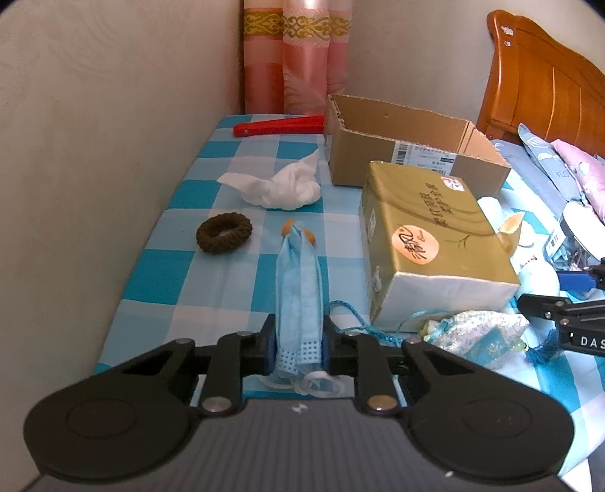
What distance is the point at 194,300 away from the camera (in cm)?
19.3

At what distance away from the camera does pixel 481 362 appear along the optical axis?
0.486ft

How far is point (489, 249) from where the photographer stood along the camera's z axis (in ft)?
0.51

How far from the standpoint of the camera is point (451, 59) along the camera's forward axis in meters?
0.83

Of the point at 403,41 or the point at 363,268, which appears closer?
the point at 363,268

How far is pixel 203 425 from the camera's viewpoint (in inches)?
2.04

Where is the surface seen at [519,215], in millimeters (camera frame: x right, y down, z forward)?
(155, -27, 151)

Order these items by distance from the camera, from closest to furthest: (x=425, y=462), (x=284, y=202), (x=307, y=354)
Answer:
(x=425, y=462), (x=307, y=354), (x=284, y=202)

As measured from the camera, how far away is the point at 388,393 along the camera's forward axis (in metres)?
0.06

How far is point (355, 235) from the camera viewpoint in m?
0.25

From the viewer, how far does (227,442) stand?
4.7 cm

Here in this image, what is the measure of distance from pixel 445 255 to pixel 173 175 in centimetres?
28.0

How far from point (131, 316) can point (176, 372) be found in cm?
14.0

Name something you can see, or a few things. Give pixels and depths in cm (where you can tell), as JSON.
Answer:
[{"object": "folded blue face mask", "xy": [298, 288], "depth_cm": 13.7}, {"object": "table", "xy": [181, 269], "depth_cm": 21.2}, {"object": "cardboard box", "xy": [397, 151], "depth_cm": 26.3}, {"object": "wooden headboard", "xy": [544, 75]}, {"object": "brown scrunchie", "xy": [224, 232], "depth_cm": 23.2}, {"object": "crumpled white tissue", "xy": [280, 187], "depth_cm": 24.9}]

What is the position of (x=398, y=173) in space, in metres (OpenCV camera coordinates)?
(0.081, -0.065, 0.211)

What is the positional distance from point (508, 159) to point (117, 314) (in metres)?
1.16

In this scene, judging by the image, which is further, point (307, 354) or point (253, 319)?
point (253, 319)

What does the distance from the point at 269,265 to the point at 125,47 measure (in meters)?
0.21
